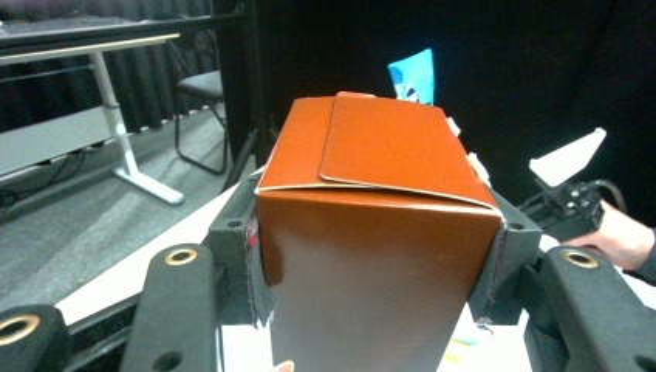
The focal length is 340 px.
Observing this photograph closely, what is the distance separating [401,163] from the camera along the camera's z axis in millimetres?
88

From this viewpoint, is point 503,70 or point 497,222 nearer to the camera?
point 497,222

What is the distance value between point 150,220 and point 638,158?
176.9cm

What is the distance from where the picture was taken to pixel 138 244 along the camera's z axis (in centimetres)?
133.1

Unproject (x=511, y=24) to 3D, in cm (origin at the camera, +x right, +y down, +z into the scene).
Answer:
(55.0, -48.9, 100.3)

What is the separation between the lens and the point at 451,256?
0.265ft

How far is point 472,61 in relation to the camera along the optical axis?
1.096 meters

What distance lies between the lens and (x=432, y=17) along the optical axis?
1.104 metres

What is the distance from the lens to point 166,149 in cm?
201.5

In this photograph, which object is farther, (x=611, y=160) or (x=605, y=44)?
(x=611, y=160)

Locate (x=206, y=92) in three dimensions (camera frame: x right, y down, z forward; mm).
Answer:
(-576, -447, 1586)

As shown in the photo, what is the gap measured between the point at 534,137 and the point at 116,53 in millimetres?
2134

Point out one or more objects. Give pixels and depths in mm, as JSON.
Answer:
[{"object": "brown carton", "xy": [372, 233], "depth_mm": 78}, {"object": "chair", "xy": [197, 89], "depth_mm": 1620}]

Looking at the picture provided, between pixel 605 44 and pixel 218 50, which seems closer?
pixel 605 44

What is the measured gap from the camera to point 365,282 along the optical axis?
8.6 cm

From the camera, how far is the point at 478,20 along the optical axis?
1.041 meters

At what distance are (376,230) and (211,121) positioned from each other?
2523 millimetres

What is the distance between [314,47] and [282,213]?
141.7 centimetres
